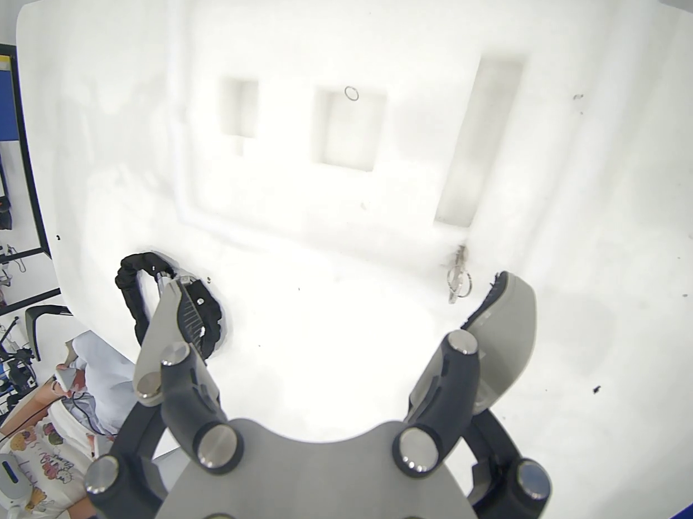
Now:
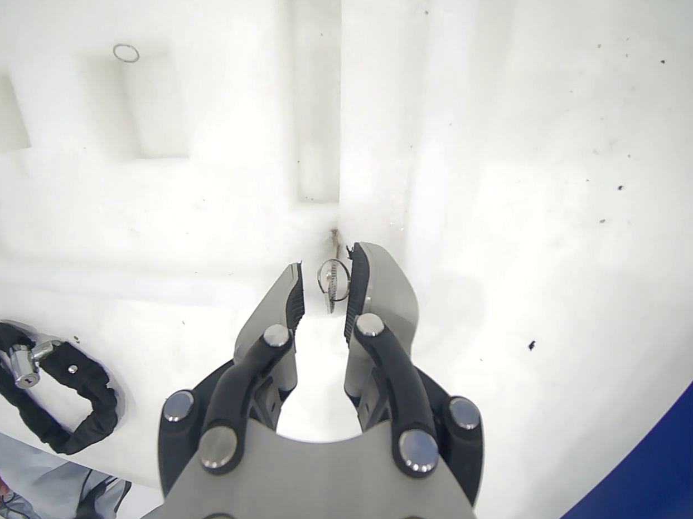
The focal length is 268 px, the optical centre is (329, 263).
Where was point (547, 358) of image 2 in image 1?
[607, 405]
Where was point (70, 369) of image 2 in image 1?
[198, 301]
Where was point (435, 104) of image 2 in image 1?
[568, 174]
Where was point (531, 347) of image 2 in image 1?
[595, 391]
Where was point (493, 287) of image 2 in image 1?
[574, 327]
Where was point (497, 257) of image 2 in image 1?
[585, 303]
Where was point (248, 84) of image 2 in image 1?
[429, 132]
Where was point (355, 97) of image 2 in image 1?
[507, 157]
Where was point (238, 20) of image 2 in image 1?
[436, 88]
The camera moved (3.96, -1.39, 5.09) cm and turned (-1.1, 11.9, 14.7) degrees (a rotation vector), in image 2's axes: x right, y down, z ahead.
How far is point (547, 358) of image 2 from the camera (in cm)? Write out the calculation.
Match in image 1: (607, 405)
Lens distortion: too large to triangulate
Depth by eye: about 18.3 cm
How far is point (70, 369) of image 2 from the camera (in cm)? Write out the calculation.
Match in image 1: (198, 301)
Lens distortion: too large to triangulate
Depth by eye: about 24.0 cm
